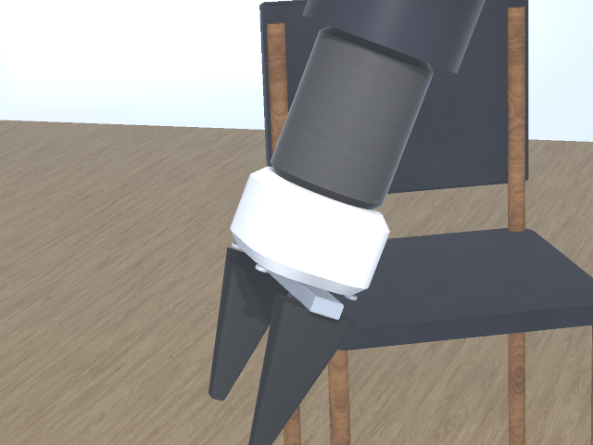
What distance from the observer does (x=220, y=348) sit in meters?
0.671

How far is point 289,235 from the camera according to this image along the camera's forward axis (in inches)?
23.99

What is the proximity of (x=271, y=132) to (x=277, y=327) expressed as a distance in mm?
1994

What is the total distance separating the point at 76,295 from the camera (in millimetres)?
3976

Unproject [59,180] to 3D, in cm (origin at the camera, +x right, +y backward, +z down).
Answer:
(-71.4, -507.7, -12.7)

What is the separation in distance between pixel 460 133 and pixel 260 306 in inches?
78.94

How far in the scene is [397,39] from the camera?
0.601m

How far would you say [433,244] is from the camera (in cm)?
265.0

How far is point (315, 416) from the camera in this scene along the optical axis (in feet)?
10.475

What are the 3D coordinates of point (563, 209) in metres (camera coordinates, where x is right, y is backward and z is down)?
(0.721, -4.542, -0.034)

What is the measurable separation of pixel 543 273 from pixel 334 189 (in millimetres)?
1903

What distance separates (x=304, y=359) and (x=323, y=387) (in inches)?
107.86

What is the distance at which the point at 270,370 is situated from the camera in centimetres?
60.9

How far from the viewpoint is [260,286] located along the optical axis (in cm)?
67.0

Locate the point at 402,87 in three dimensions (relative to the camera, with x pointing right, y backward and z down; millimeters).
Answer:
(39, -614, -49)

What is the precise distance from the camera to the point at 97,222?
4601mm

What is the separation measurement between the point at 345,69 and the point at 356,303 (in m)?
1.777
